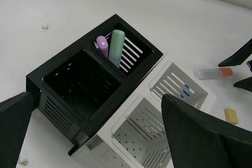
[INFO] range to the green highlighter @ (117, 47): 349 millimeters.
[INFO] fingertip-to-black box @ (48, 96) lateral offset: Left 61 millimeters.
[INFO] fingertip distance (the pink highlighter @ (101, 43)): 168 millimeters.
